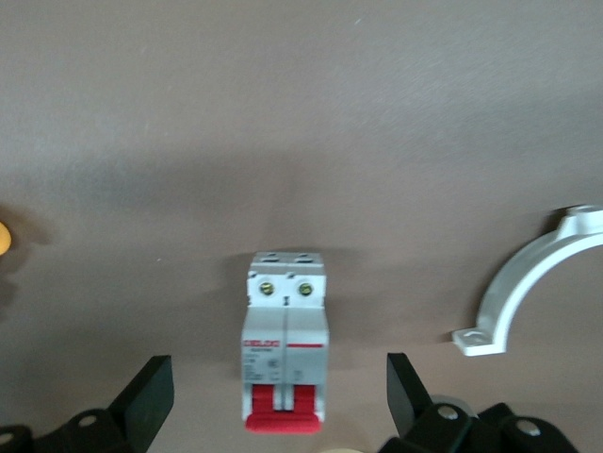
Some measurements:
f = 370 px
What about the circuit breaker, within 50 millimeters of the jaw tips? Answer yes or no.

yes

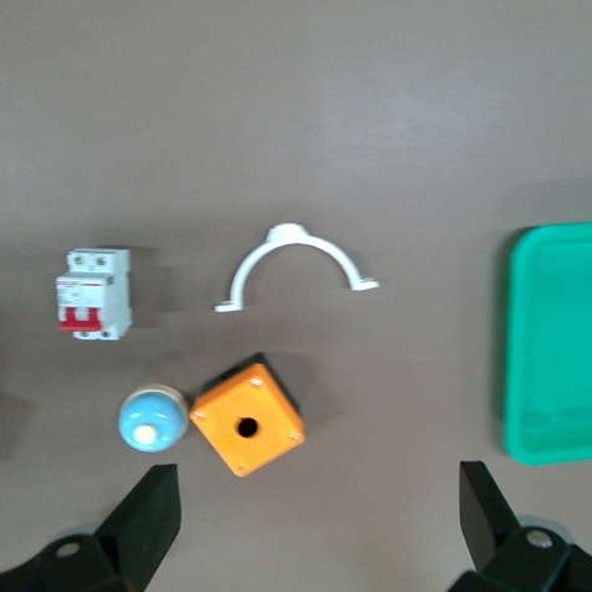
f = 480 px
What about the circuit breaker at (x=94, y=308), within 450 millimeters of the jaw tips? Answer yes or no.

yes

